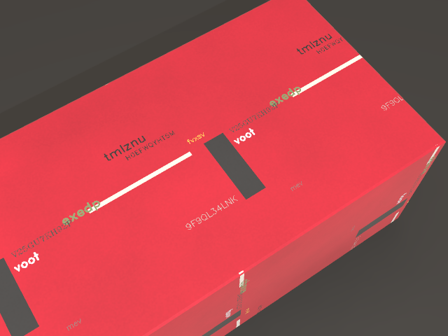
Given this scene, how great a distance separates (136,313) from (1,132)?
151 millimetres

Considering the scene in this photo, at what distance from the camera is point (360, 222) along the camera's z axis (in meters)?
0.23

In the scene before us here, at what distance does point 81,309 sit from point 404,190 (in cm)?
13.0

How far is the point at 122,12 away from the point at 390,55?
146 mm

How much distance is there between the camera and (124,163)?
0.679ft

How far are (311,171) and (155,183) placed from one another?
0.05m

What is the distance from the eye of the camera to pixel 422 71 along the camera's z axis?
311 millimetres

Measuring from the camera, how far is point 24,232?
0.20m

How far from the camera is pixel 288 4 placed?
0.793ft

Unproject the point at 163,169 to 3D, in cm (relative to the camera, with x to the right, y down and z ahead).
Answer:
(-2.1, 0.0, 20.6)

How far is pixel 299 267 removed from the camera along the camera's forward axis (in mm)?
230

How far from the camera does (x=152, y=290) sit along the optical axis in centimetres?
18.6

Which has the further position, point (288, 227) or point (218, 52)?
point (218, 52)

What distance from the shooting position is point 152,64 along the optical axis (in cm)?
22.7

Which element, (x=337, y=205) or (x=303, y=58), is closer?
(x=337, y=205)

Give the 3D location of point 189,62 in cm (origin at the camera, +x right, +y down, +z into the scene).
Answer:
(-1.3, -4.0, 22.8)

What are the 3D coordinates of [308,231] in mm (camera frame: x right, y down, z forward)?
(27, 21, 196)

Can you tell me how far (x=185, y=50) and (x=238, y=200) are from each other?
0.07 meters

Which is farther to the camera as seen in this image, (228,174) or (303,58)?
(303,58)

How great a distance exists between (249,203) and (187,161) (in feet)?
0.09

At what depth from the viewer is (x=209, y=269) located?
0.19m
